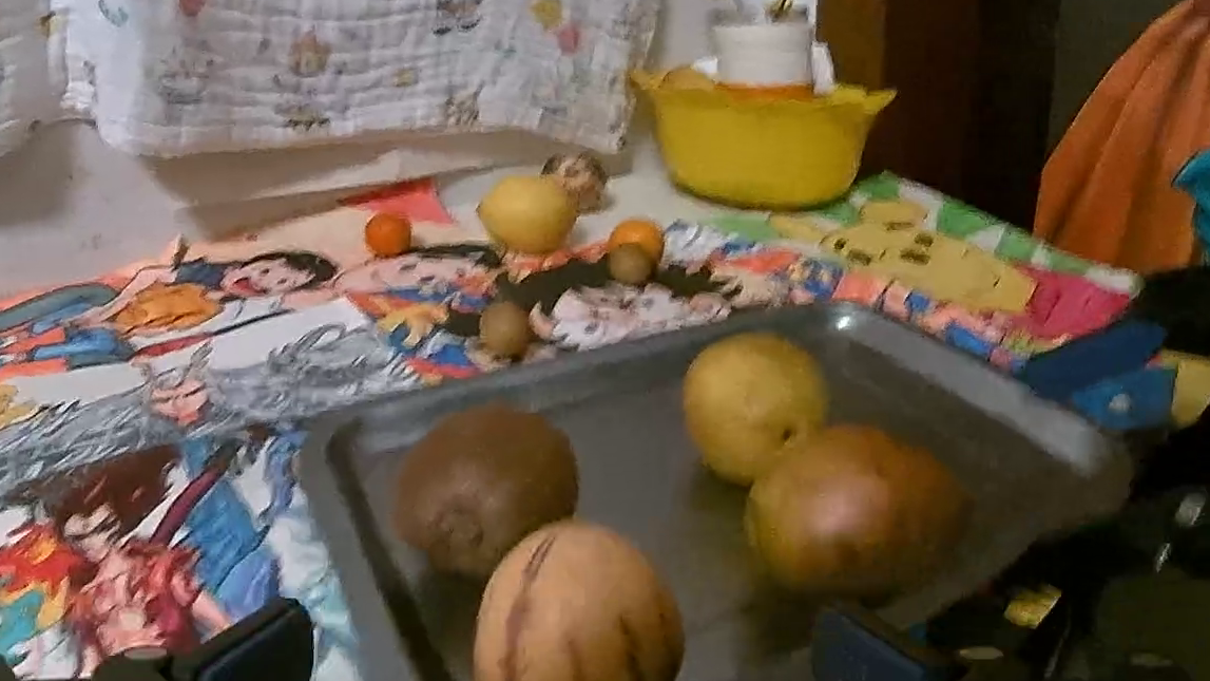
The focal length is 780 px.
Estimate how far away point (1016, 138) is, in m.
0.733
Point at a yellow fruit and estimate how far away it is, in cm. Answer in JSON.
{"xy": [751, 392], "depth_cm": 25.9}
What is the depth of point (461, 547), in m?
0.216
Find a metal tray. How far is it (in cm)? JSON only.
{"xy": [1038, 468], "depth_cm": 29.0}
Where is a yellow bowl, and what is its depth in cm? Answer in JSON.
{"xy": [740, 149], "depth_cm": 56.8}
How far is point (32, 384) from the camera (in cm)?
34.0
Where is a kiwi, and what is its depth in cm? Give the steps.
Location: (493, 473)
Endpoints: (407, 542), (557, 429)
Size in pixels = √((557 − 407)² + (542 − 429)²) = 188 px
Physical size ≈ 5.8 cm
Distance from the camera = focal length × physical size ÷ size in pixels = 780 × 5.8 ÷ 188 = 24.1 cm
